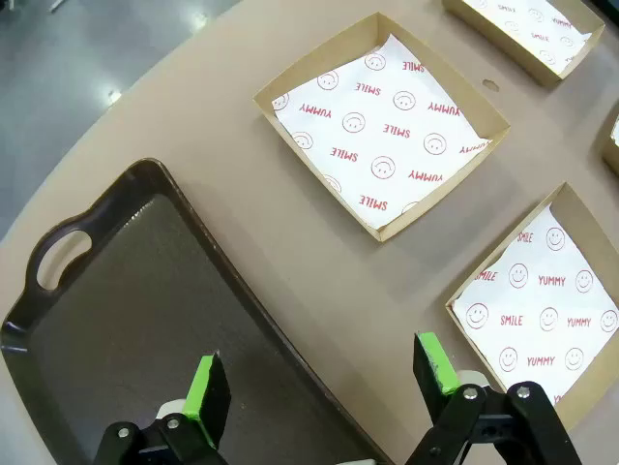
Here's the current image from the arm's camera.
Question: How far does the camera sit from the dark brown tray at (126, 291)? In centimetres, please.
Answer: Approximately 26.6 centimeters.

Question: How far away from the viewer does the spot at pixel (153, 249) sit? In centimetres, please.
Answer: 26.7 centimeters.

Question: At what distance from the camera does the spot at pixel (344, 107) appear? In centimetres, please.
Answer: Roughly 26.2 centimeters from the viewpoint.

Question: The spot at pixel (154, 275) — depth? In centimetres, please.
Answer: That's 26.4 centimeters.

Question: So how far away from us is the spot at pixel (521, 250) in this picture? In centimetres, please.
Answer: The spot at pixel (521, 250) sits about 22.8 centimeters away.

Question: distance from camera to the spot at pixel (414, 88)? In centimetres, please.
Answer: Looks like 25.7 centimeters.

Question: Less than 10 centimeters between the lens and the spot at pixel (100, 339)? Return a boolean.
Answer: False

